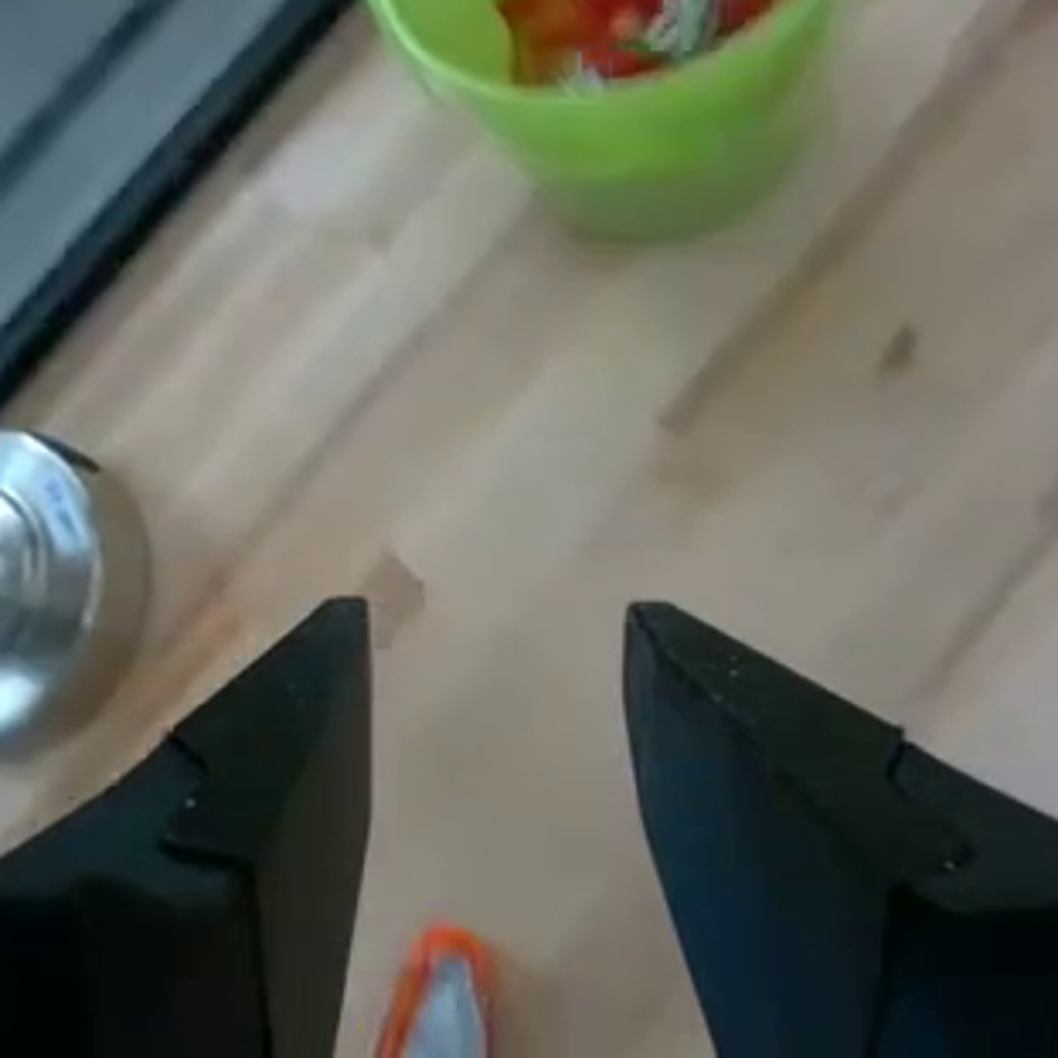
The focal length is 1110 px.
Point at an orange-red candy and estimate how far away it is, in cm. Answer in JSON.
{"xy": [437, 1001], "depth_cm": 33.4}
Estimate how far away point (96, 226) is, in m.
0.478
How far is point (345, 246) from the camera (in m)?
0.450
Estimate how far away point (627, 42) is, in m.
0.339
